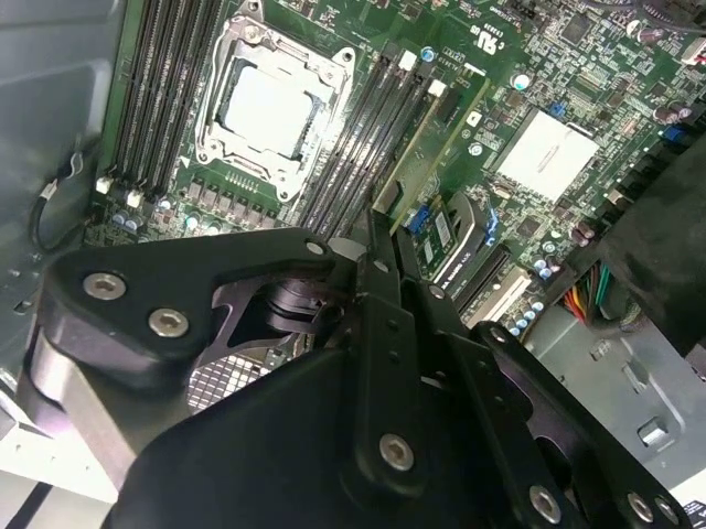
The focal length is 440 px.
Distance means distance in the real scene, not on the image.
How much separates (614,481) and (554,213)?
227mm

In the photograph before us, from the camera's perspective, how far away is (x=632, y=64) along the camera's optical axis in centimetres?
23.6

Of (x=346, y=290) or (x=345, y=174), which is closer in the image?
(x=346, y=290)

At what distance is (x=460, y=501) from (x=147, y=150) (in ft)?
0.90

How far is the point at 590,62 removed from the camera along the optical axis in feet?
0.78

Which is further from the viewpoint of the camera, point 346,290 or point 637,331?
point 637,331

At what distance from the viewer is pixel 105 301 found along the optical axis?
0.07m

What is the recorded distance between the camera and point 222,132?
0.860 ft

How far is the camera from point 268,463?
0.06 meters

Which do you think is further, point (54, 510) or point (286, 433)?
point (54, 510)

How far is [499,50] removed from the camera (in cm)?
23.6

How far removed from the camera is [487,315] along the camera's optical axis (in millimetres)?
313

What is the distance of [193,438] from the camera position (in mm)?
59

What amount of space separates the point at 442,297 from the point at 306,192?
172mm

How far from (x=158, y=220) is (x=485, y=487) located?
28.9cm

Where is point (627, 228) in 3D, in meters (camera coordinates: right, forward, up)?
(0.158, 0.248, 0.019)

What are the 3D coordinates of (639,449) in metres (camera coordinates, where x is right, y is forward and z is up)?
(0.145, 0.217, -0.094)

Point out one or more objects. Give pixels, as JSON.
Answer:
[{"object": "ram", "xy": [436, 137]}]
